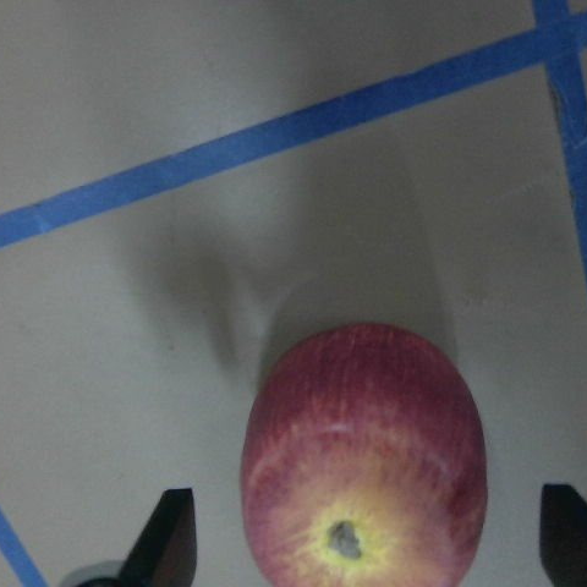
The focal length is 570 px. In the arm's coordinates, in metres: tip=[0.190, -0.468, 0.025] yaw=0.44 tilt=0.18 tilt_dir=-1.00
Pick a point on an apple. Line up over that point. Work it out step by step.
Apple: at (363, 459)
Going straight down, the gripper lands at: (364, 499)
Error right in the image ≈ -0.002 m
Error up in the image ≈ 0.024 m
Image right, in the arm's axes = (cos(yaw), sin(yaw)) = (cos(0.44), sin(0.44)) = (0.905, 0.426)
Image up, in the arm's axes = (-sin(yaw), cos(yaw)) = (-0.426, 0.905)
Move = error right × image right + error up × image up = -0.002 × (0.905, 0.426) + 0.024 × (-0.426, 0.905) = (-0.012, 0.021) m
Goal = tip + move = (0.190, -0.468) + (-0.012, 0.021) = (0.178, -0.447) m
Length of the move = √((-0.012)² + 0.021²) = 0.024 m
Lined up before moving (within 0.02 m)? 0.024 ≥ 0.02, so no
